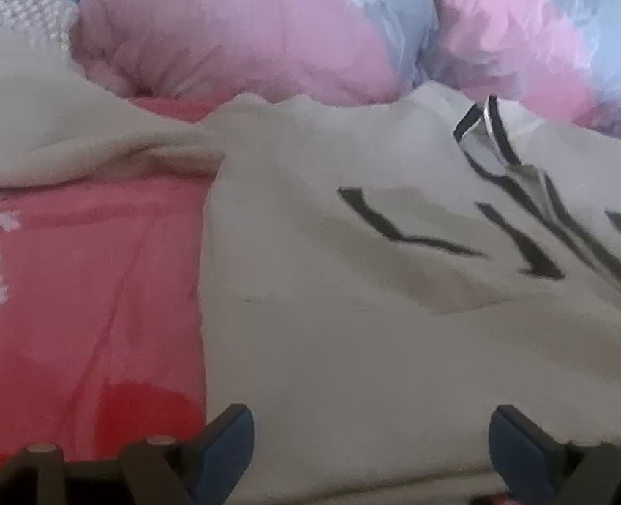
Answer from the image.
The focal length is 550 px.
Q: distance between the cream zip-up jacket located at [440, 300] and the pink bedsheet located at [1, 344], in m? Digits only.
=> 0.211
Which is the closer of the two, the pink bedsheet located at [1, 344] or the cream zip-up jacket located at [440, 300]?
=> pink bedsheet
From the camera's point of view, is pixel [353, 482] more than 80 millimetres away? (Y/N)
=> Y
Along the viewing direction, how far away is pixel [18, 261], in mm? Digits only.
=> 272
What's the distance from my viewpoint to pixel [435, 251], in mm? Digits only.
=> 327
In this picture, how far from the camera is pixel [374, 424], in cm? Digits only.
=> 18.7
